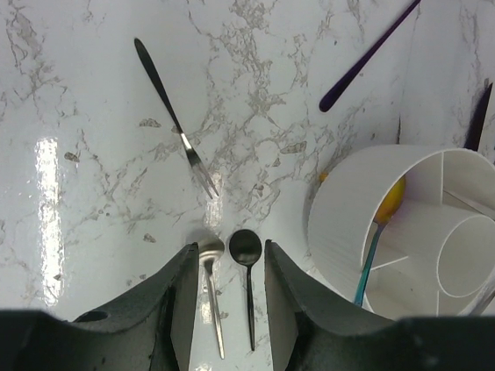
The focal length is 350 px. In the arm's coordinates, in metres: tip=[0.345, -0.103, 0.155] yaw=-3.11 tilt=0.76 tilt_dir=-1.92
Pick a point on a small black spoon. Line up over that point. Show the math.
Small black spoon: pixel (245, 246)
Going straight down, the gripper lands at: (174, 201)
Offset right in the image ≈ 0.061 m
Offset up in the image ≈ -0.042 m
Image right, in the arm's axes = (cos(yaw), sin(yaw)) = (cos(-3.11), sin(-3.11)) = (-1.000, -0.032)
Image up, in the arm's axes = (-sin(yaw), cos(yaw)) = (0.032, -1.000)
Move = offset right · image right + offset up · image up = 0.061 · (-1.000, -0.032) + (-0.042) · (0.032, -1.000) = (-0.062, 0.040) m
Target = tip + move = (0.345, -0.103) + (-0.062, 0.040) = (0.283, -0.063) m
Distance to move = √((-0.062)² + 0.040²) = 0.074 m
Lined up already (within 0.02 m)? 0.074 ≥ 0.02, so no
